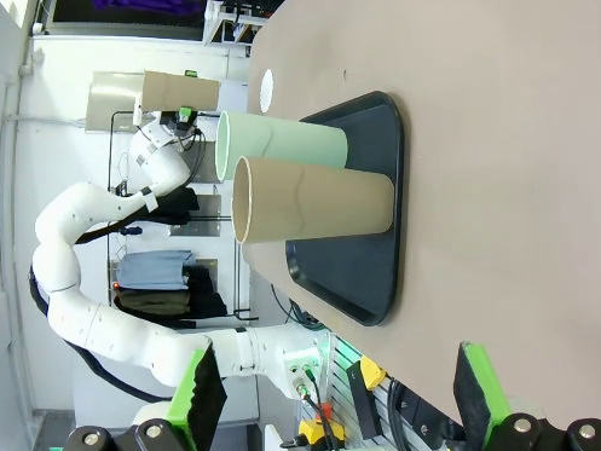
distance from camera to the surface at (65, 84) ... 12.4 ft
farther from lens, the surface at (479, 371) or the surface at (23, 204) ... the surface at (23, 204)
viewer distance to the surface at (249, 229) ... 1.3 ft
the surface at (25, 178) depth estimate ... 12.2 ft
